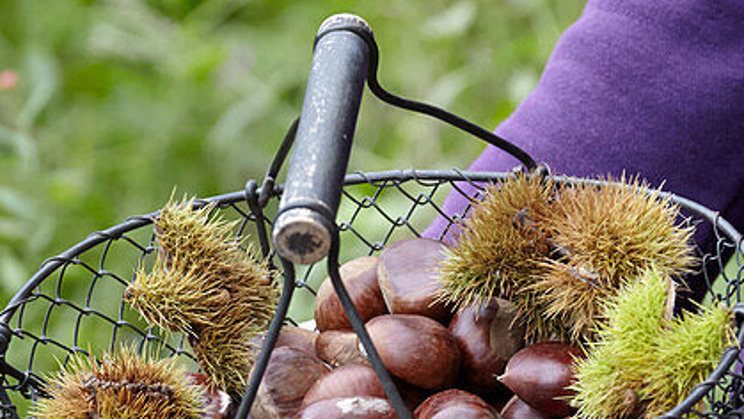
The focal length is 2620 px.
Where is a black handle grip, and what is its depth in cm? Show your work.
Pixel: (325, 137)
Opposite edges: (295, 263), (352, 13)
Size in the image = sqrt((352 - 295)^2 + (263 - 13)^2) = 256 px
Physical size: about 9.3 cm
Distance = focal length * physical size / size in the image = 2620 * 9.3 / 256 = 95.2 cm
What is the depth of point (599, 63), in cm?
120.5
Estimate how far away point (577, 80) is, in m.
1.206
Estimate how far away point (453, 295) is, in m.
1.095
